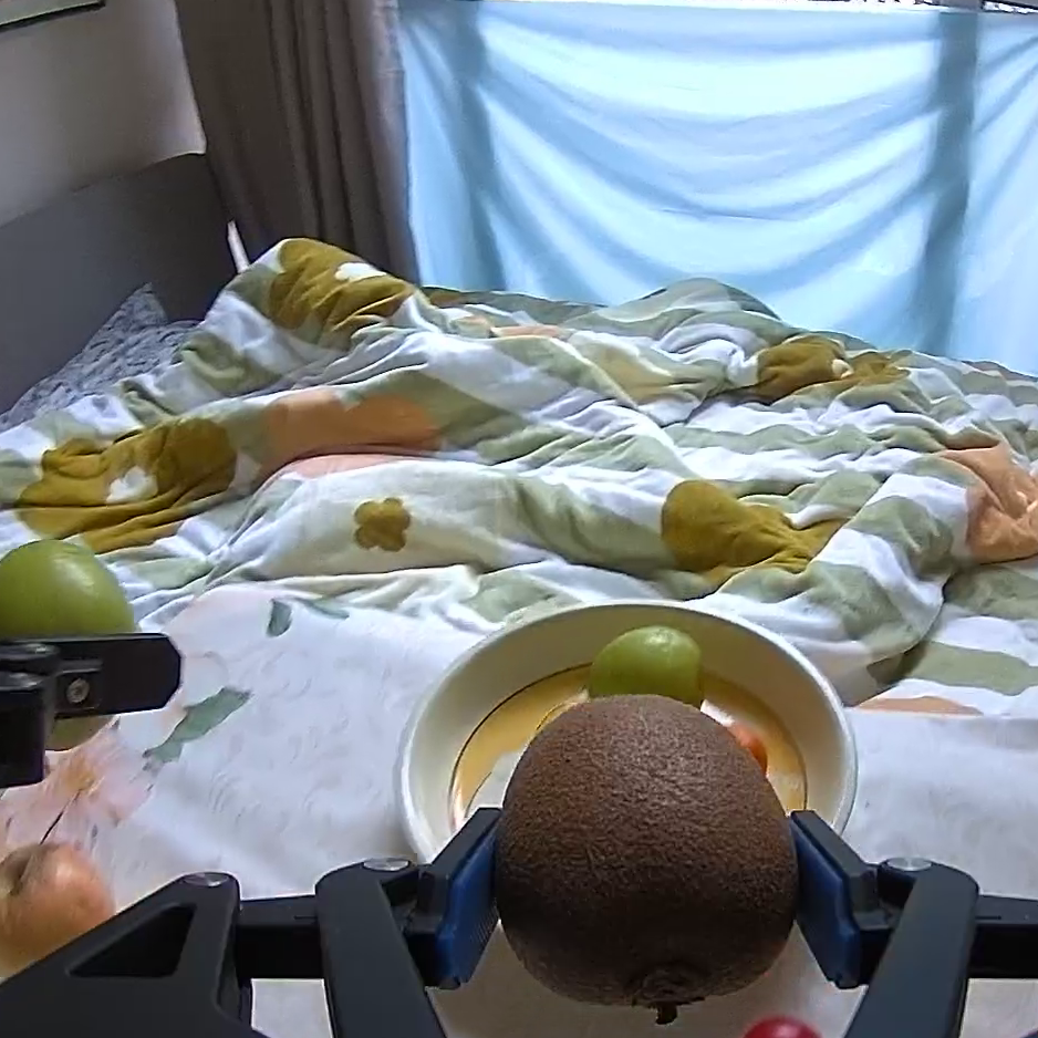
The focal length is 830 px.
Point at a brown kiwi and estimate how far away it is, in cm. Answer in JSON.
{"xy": [644, 851], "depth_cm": 10.5}
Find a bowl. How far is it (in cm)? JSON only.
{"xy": [521, 672], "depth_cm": 40.8}
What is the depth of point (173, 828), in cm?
35.1
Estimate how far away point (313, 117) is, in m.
1.239
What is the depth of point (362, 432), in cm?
95.0
